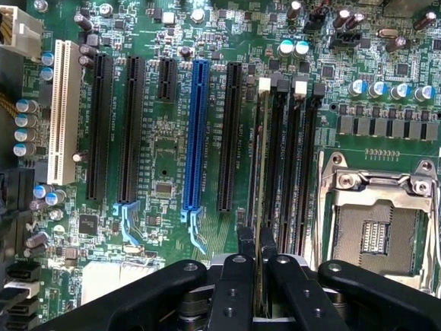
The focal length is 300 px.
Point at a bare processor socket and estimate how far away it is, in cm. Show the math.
Location: (375, 232)
Opposite edges: (316, 212), (438, 227)
Size in the image = √((438 − 316)² + (227 − 212)²) = 123 px
True size ≈ 7.6 cm
Distance from the camera = focal length × true size / size in the image = 300 × 7.6 / 123 = 18.5 cm
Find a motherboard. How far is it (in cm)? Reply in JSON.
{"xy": [163, 164], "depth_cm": 18.9}
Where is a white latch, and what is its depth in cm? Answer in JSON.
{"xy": [263, 83], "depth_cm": 16.5}
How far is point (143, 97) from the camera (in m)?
0.188
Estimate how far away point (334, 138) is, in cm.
18.5
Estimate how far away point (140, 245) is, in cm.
19.0
